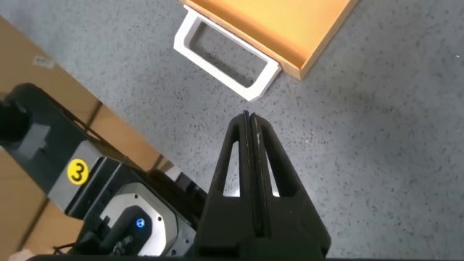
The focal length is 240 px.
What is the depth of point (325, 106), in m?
0.300
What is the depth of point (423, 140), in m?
0.268
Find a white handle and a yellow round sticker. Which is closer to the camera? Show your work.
White handle: pixel (251, 93), depth ≈ 29.2 cm
Yellow round sticker: pixel (77, 169), depth ≈ 44.2 cm
Depths: 29.2 < 44.2
Answer: white handle
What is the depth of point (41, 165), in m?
0.474
